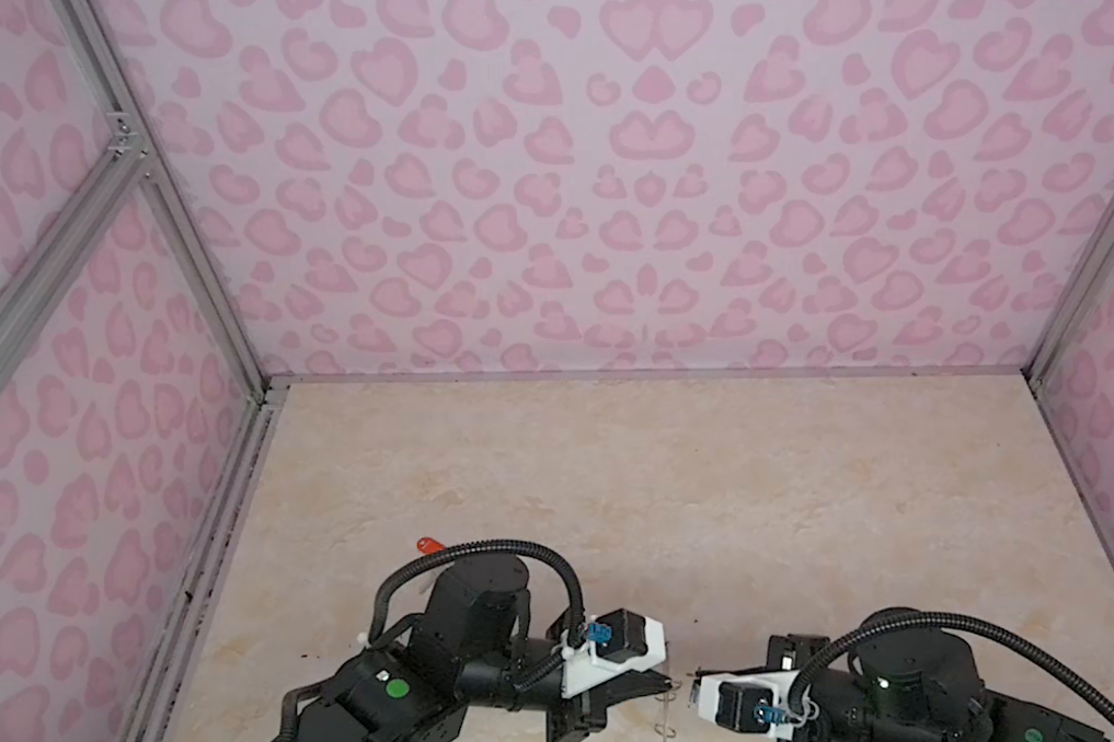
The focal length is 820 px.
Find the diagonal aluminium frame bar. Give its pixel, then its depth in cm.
(119, 164), 90.0 cm
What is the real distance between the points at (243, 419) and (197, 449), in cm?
12.6
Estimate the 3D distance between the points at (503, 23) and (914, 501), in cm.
76.8
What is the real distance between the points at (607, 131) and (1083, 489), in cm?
81.7
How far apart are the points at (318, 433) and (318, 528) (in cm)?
17.2
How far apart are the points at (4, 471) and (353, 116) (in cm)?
52.2
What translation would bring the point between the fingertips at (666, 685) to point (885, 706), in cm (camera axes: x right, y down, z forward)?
13.9, -2.8, -14.3
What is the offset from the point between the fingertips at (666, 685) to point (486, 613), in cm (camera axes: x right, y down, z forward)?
-13.6, -8.8, -12.5
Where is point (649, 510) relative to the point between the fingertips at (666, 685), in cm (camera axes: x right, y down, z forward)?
0.5, -12.1, 37.4
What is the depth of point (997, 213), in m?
1.05
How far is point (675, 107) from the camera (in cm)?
95.0
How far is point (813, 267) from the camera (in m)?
1.12
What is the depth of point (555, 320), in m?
1.18
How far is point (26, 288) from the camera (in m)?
0.76
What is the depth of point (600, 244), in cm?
109.3
